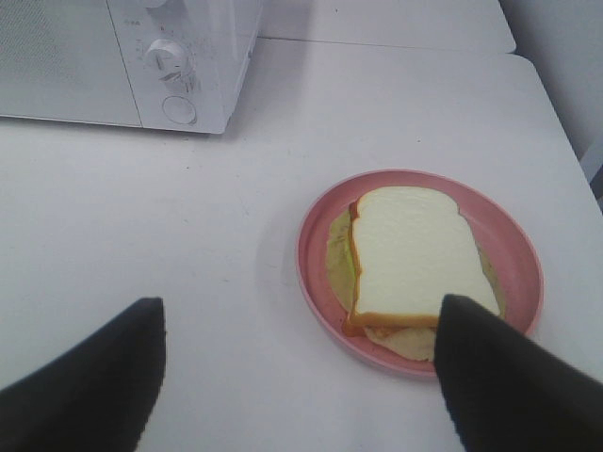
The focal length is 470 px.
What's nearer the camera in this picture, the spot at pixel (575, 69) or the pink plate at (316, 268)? The pink plate at (316, 268).
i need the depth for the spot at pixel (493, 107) 23.7 inches.
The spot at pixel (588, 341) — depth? 15.4 inches.
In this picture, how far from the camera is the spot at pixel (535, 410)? 3.1 inches.
